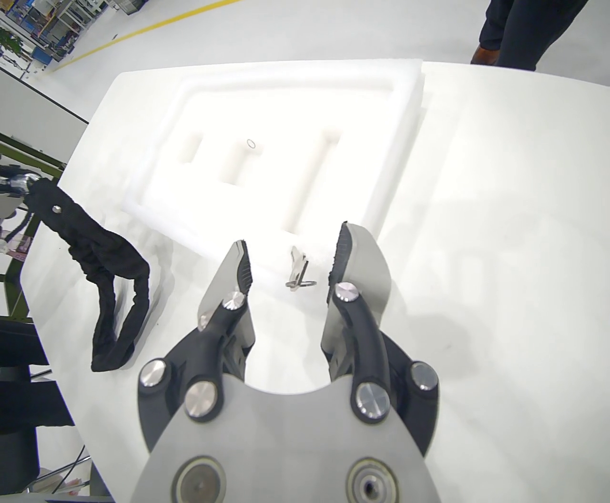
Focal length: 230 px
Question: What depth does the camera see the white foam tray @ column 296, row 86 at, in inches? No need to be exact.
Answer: 8

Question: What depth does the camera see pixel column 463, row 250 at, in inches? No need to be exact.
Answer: 6

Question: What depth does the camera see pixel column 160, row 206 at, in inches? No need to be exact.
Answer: 10

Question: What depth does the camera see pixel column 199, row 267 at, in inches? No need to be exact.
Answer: 10

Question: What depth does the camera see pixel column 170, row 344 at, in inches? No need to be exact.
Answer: 10

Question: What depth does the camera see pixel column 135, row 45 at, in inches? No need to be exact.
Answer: 96

